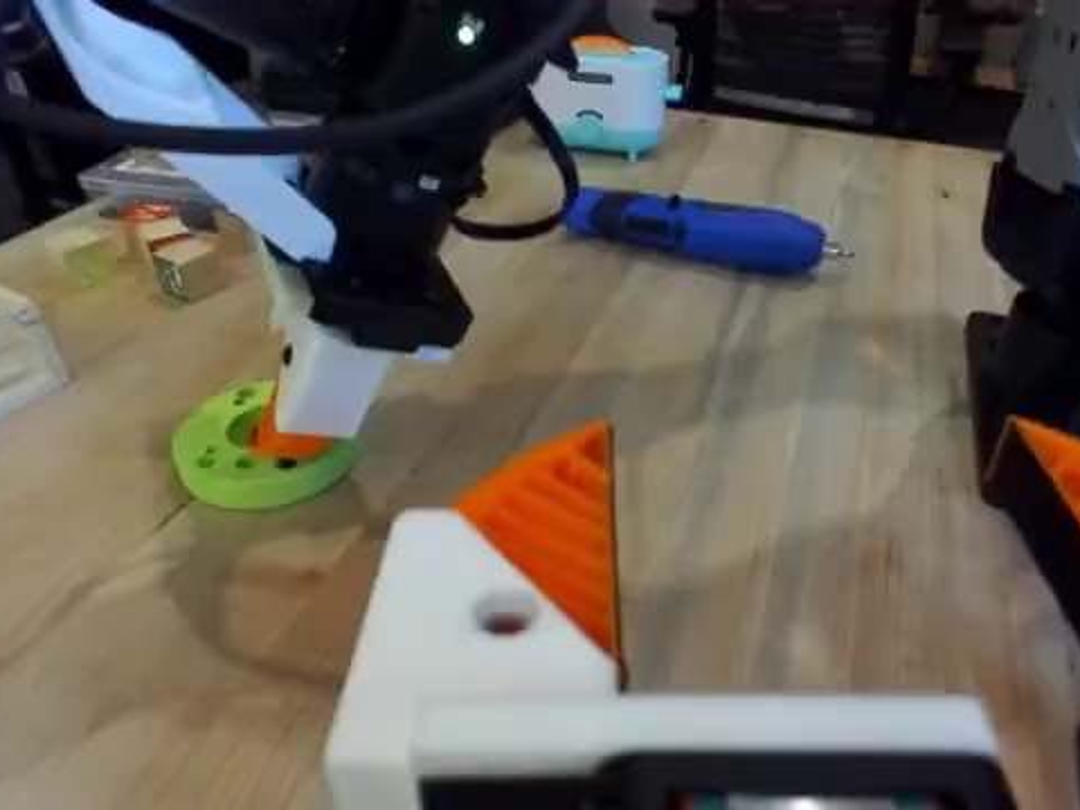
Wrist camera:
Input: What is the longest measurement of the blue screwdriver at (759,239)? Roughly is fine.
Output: 22 centimeters
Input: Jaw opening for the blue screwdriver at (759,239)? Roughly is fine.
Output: 4 centimeters
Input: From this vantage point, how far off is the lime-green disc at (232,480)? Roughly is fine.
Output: 39 centimeters
